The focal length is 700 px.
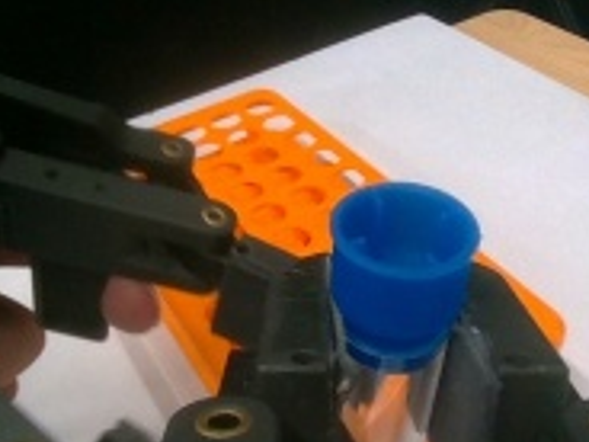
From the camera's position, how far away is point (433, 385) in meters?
0.09

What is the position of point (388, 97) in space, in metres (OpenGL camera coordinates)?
(0.067, 0.086, -0.496)

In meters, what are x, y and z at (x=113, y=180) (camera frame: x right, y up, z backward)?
(-0.037, 0.008, -0.143)

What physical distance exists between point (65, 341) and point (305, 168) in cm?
14.8

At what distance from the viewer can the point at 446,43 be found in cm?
55.3

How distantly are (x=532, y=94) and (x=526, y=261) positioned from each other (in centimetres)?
17.1

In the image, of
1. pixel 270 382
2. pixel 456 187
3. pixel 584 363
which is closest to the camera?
pixel 270 382

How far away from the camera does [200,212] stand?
141 mm

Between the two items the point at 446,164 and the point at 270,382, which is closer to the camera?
the point at 270,382

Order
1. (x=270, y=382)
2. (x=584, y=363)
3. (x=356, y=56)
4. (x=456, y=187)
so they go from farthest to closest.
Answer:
(x=356, y=56) → (x=456, y=187) → (x=584, y=363) → (x=270, y=382)

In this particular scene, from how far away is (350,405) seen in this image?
0.09m

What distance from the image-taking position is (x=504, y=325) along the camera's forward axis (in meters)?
0.08

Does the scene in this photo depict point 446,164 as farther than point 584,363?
Yes

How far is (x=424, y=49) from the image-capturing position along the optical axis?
54.7 centimetres

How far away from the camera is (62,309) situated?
0.575 feet

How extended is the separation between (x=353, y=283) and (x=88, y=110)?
0.10m

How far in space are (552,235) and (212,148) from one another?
0.19m

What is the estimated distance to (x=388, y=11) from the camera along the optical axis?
143.3 cm

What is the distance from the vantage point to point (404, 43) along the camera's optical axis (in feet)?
1.84

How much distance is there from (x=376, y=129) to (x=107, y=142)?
0.32 meters

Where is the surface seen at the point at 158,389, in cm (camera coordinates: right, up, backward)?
(-6.2, -7.7, -31.5)

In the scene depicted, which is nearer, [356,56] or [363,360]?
[363,360]

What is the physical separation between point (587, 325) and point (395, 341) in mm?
272
